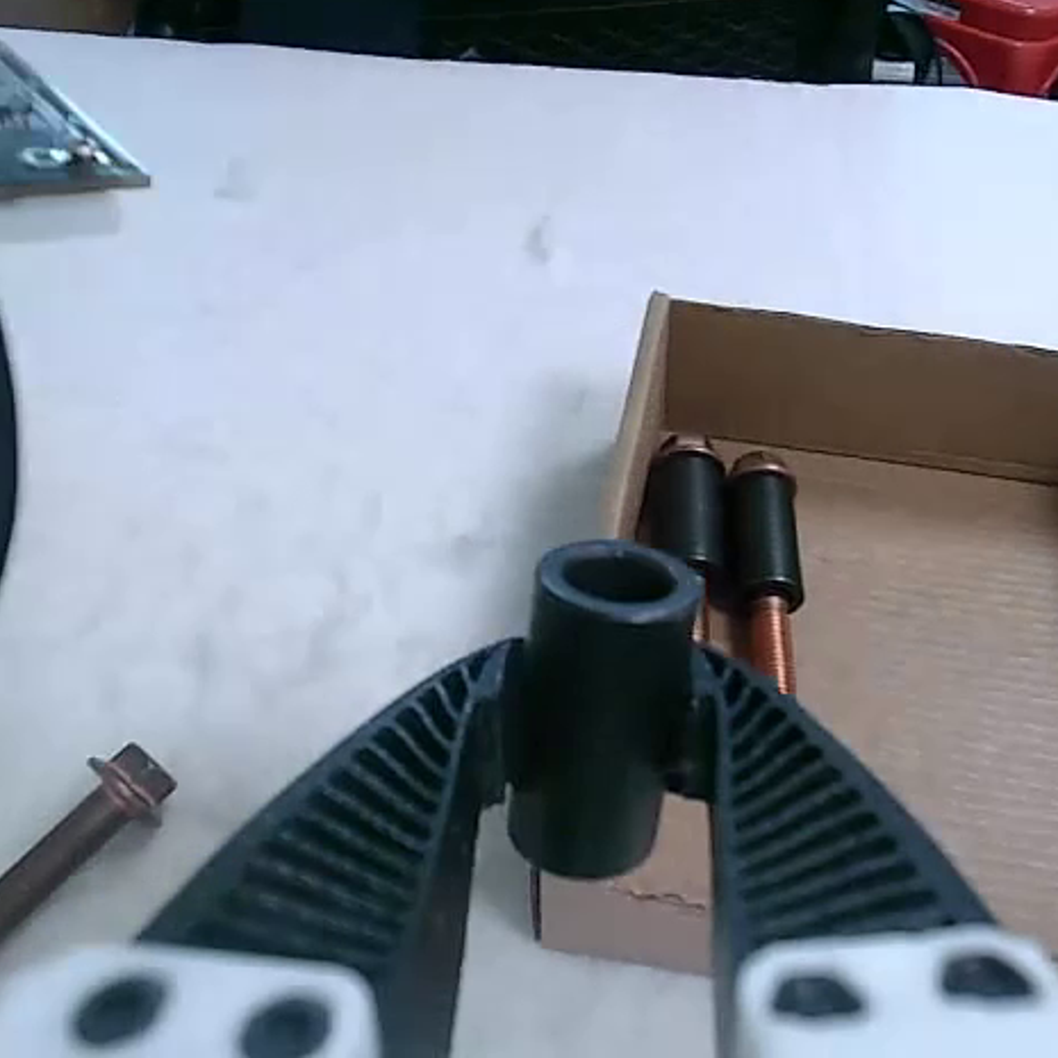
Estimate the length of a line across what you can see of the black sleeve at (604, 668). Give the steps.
Physical span ~ 4.3 cm
Edge pixels: (598, 880), (608, 541)
Span in the image = sqrt((608 - 598)**2 + (880 - 541)**2) = 339 px
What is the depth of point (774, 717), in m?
0.11
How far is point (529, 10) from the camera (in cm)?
62.7
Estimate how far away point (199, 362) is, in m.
0.32
